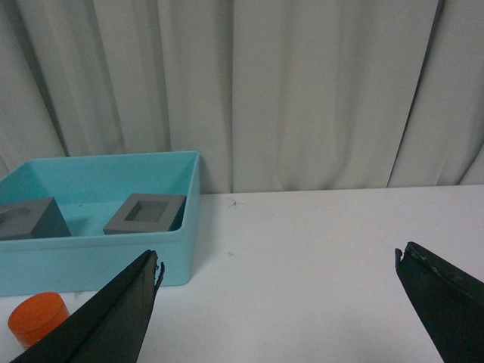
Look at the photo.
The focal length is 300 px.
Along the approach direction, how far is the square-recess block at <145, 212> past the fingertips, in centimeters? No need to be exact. about 29 cm
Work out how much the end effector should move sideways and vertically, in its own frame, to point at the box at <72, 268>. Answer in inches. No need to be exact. left 9 in, down 9 in
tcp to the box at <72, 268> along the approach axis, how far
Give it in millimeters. about 202 mm
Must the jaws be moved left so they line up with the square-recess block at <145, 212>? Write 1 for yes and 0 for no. 1
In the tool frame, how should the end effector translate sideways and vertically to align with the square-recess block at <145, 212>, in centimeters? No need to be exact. left 15 cm, down 19 cm
